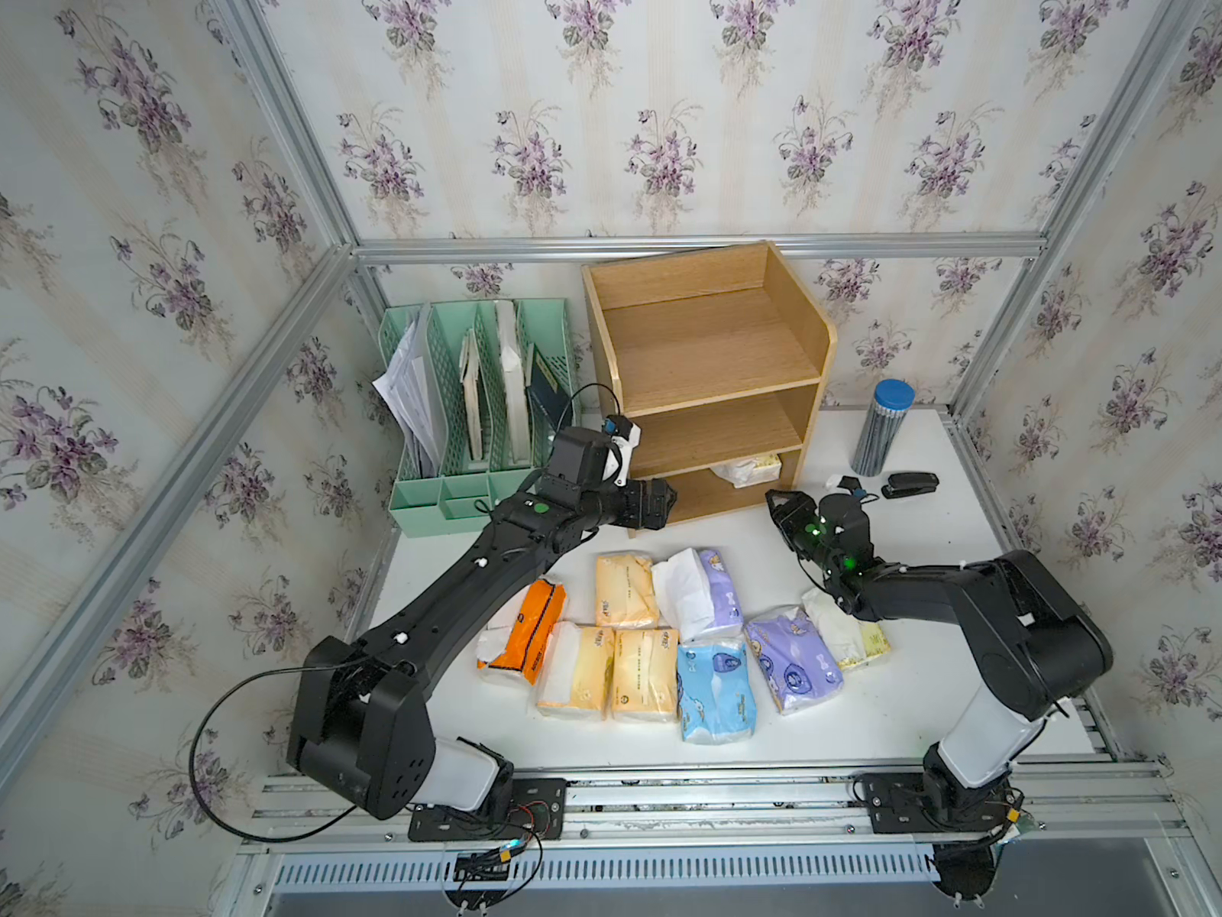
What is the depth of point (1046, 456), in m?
1.012
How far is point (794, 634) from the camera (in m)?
0.854
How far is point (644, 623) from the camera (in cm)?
88.3
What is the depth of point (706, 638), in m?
0.864
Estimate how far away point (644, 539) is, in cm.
101.9
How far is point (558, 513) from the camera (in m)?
0.595
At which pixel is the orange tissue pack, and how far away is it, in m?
(541, 615), 0.856 m
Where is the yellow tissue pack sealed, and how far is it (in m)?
(643, 672), 0.821 m
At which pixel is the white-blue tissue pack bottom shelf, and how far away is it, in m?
(695, 586), 0.876 m
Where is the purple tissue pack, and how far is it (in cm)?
(798, 670), 81.9 cm
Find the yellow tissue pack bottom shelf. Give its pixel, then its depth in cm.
(624, 588), 90.3 cm
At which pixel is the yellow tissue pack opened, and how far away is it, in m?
(577, 666), 0.820 m
